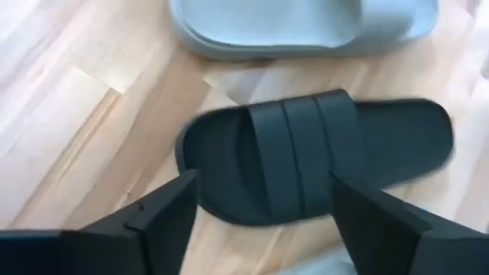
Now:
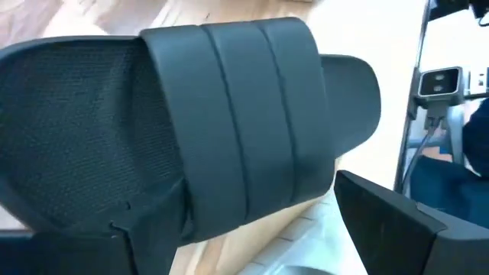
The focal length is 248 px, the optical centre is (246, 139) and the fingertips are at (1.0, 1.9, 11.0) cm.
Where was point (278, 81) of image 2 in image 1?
[325, 136]
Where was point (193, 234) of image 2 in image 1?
[269, 220]
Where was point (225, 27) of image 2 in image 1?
[293, 101]
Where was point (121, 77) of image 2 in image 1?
[236, 130]
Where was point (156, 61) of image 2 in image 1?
[254, 125]
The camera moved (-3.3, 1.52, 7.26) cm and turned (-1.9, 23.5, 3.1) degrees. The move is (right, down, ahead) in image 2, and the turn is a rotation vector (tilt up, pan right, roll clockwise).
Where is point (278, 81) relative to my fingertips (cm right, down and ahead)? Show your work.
Match in image 1: (325, 136)
Lens distortion: small
With the camera's turn undone = (325, 136) rotated by (1.9, -23.5, -3.1) degrees = (220, 127)
Shift in x = 220 − 278 = -58 px
Pixels from centre = 220 − 246 = -26 px
Depth = (focal length × move right − pixels from centre × move ahead) / shift = (248 × (-3.3) − (-26) × 7.26) / (-58) = (-818.4 − (-188.76)) / (-58) = -629.64 / (-58) = 10.9 cm
Right of the camera = (x − centre x) × depth / focal length = (278 − 246) × 10.9 / 248 = 1.4 cm
Down from the camera = (y − centre y) × depth / focal length = (81 − 139) × 10.9 / 248 = -2.5 cm
Offset = (right, down, depth) − fingertips = (1.4, -2.5, 10.9) − (1.0, 1.9, 11.0) = (0.4, -4.4, -0.1) cm
If I closed now, would that point be between the fingertips? no
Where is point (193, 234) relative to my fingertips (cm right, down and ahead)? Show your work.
Match in image 1: (269, 220)
Lens distortion: small
With the camera's turn undone = (269, 220) rotated by (1.9, -23.5, -3.1) degrees = (169, 216)
Shift in x = 169 − 193 = -24 px
Pixels from centre = 169 − 246 = -77 px
Depth = (focal length × move right − pixels from centre × move ahead) / shift = (248 × (-3.3) − (-77) × 7.26) / (-24) = (-818.4 − (-559.02)) / (-24) = -259.38 / (-24) = 10.8 cm
Right of the camera = (x − centre x) × depth / focal length = (193 − 246) × 10.8 / 248 = -2.3 cm
Down from the camera = (y − centre y) × depth / focal length = (234 − 139) × 10.8 / 248 = 4.1 cm
Offset = (right, down, depth) − fingertips = (-2.3, 4.1, 10.8) − (1.0, 1.9, 11.0) = (-3.3, 2.2, -0.2) cm
If I closed now, would that point be between the fingertips? no
